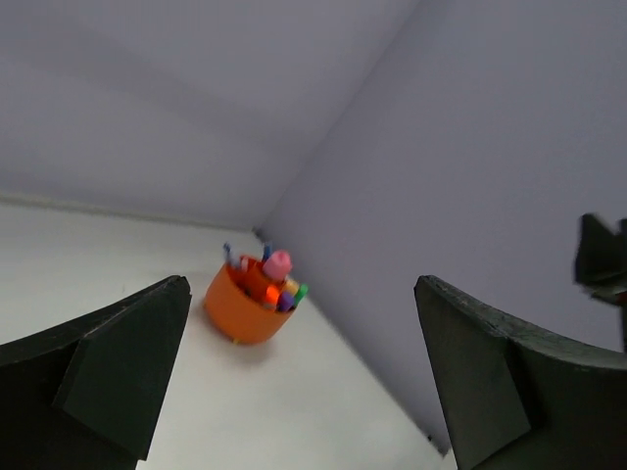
the surface at 156,336 distance to camera	4.7 inches
the surface at 597,66 or the surface at 64,282 farther away	the surface at 597,66
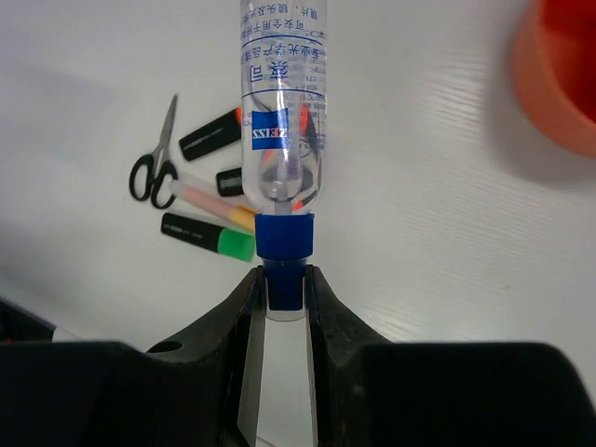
the surface at 251,106 distance to camera	5.0 inches
the surface at 130,332 or the surface at 269,223 farther away	the surface at 130,332
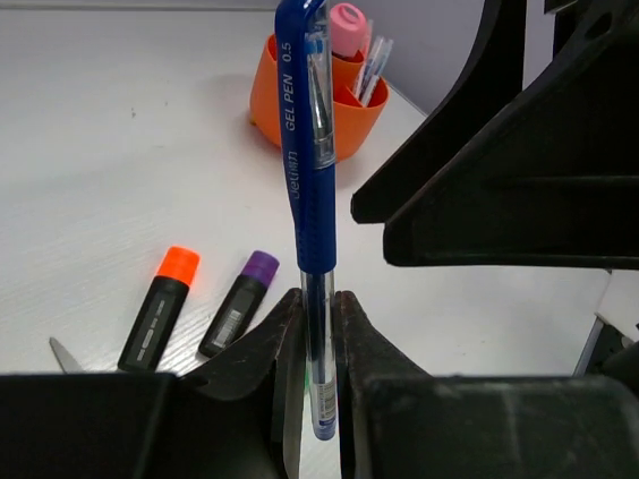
the surface at 556,231 distance to camera	4.7 inches
the surface at 40,271 or the surface at 453,335 farther away	the surface at 453,335
